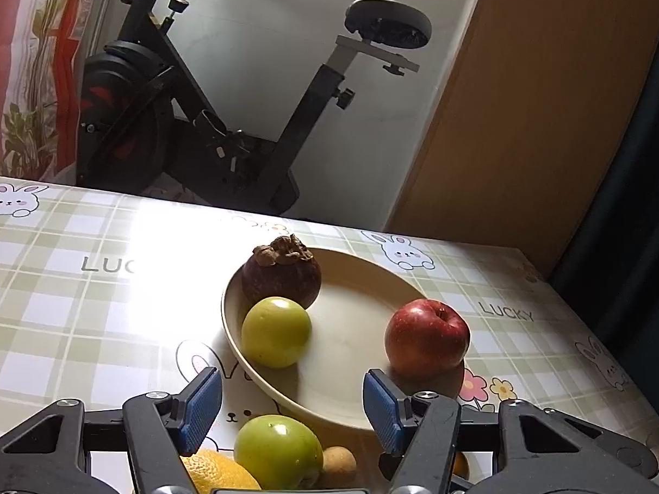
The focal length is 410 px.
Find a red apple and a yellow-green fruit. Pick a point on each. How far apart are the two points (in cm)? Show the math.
Red apple: pixel (428, 338), depth ≈ 26.7 cm
Yellow-green fruit: pixel (277, 332), depth ≈ 25.7 cm
Offset across the image ≈ 10.3 cm
Depth offset = 26.7 - 25.7 = 1.0 cm
Distance = sqrt(offset across the image^2 + depth offset^2) = sqrt(10.3^2 + 1.0^2) = 10.3 cm
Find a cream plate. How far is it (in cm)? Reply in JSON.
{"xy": [354, 349], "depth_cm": 31.5}
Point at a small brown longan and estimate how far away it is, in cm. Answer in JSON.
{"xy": [339, 463], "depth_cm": 21.0}
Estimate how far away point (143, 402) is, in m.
0.098
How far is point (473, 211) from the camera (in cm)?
63.0
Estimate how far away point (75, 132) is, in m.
0.988
